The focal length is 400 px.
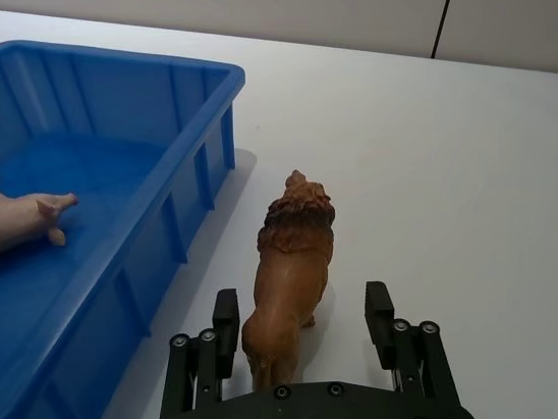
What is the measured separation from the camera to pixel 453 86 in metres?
0.426

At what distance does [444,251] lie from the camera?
0.246 metres

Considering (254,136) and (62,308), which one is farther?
(254,136)

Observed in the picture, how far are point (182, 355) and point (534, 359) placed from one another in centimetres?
16.7

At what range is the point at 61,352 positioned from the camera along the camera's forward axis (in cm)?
11.8

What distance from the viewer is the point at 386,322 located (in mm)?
153

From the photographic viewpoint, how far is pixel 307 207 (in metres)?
0.167

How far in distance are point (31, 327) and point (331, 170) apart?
0.213 meters

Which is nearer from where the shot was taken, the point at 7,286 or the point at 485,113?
the point at 7,286

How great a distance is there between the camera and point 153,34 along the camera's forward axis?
506 mm

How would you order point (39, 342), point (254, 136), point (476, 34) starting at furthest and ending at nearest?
1. point (476, 34)
2. point (254, 136)
3. point (39, 342)

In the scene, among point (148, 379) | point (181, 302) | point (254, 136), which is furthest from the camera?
point (254, 136)

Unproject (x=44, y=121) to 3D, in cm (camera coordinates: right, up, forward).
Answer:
(-18.4, 6.9, 31.6)

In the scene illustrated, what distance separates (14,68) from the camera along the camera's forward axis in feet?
0.939

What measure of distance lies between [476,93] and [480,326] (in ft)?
0.978

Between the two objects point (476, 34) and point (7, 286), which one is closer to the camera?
point (7, 286)

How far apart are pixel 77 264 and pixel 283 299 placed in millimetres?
136

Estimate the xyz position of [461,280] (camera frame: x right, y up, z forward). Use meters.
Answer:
(0.105, -0.041, 0.228)

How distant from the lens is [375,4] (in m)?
0.467

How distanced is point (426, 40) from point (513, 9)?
0.323 ft

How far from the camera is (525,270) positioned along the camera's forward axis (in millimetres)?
235

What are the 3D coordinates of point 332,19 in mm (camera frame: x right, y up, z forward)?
(67, 236, 488)

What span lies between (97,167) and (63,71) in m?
0.072
